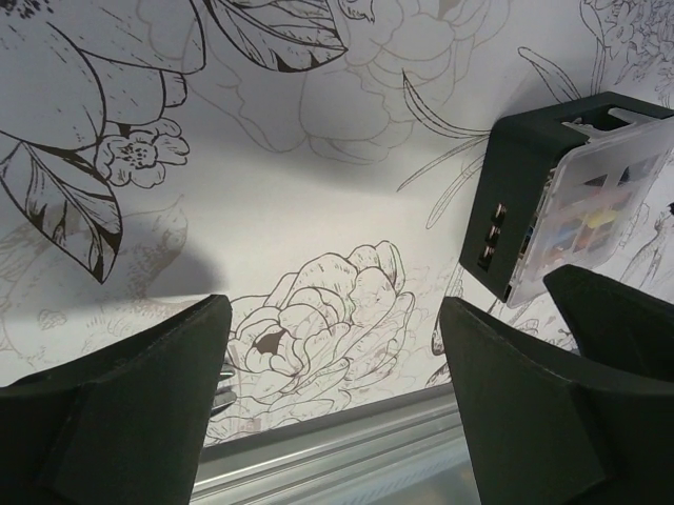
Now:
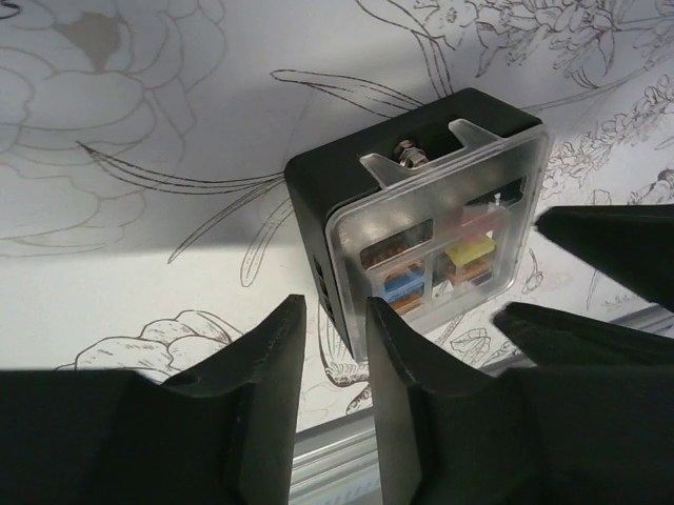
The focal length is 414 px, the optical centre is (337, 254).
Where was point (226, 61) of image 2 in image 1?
[501, 32]
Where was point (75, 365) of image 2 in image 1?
[297, 275]
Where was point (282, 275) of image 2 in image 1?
[450, 225]
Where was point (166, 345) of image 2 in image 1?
[358, 272]
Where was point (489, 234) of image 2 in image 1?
[618, 203]
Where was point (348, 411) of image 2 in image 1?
[427, 384]
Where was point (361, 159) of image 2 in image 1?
[564, 123]
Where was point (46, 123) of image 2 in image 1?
[395, 49]
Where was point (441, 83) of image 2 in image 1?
[596, 84]
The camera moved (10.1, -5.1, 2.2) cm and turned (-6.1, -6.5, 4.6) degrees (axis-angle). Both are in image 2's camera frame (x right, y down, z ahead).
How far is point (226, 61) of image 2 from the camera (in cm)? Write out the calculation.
Same point in image 1: (501, 32)
Lens distortion: small
Corrected for the turn = (501, 32) rotated by (6.1, 6.5, -4.6) degrees = (549, -59)
Disparity in x = 549 - 226 = 323 px
Pixels from centre = 549 - 337 = 212 px
Depth = (focal length · move right - pixels from centre · move ahead) / disparity = (414 · 10.1 - 212 · 2.2) / 323 = (4181.4 - 466.4) / 323 = 3715 / 323 = 11.5 cm
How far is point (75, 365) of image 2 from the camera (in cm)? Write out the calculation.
Same point in image 1: (297, 275)
Lens distortion: small
Corrected for the turn = (297, 275) rotated by (6.1, 6.5, -4.6) degrees = (344, 232)
Disparity in x = 344 - 75 = 269 px
Pixels from centre = 344 - 337 = 7 px
Depth = (focal length · move right - pixels from centre · move ahead) / disparity = (414 · 10.1 - 7 · 2.2) / 269 = (4181.4 - 15.4) / 269 = 4166 / 269 = 15.5 cm
